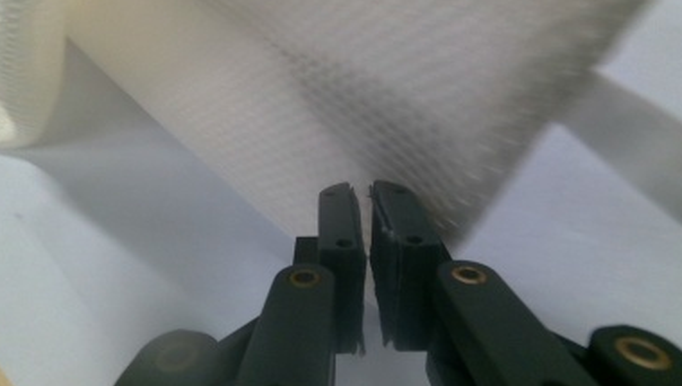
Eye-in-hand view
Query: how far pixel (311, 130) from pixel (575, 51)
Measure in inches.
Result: It comes to 3.1 inches.
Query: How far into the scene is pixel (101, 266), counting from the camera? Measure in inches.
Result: Depth: 6.0 inches.
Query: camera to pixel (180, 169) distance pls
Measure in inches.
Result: Maybe 6.9 inches.
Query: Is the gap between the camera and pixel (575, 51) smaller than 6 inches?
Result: yes
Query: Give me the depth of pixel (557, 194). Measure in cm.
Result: Maybe 14.7 centimeters.
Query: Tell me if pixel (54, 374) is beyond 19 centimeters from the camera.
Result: no
